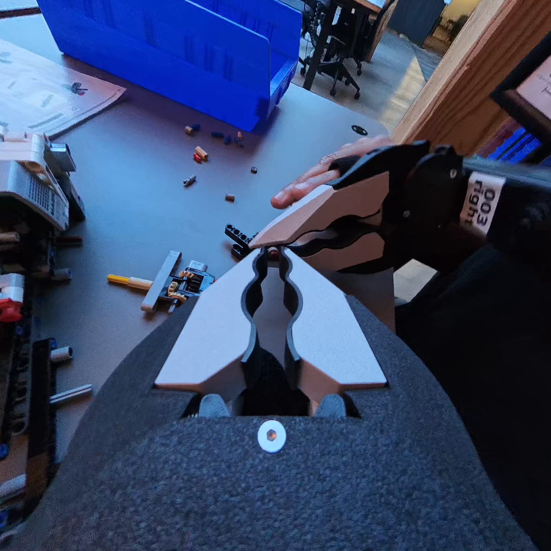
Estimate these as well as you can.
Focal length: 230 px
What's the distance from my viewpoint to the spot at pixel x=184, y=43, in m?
approx. 0.258 m
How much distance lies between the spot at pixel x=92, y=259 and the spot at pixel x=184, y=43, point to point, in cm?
approx. 26.4 cm
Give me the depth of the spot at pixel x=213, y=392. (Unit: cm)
approx. 6.4 cm
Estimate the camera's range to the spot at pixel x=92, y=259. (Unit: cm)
approx. 17.3 cm
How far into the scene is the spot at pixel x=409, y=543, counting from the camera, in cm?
approx. 3.7 cm
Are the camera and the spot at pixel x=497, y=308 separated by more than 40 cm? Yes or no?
no
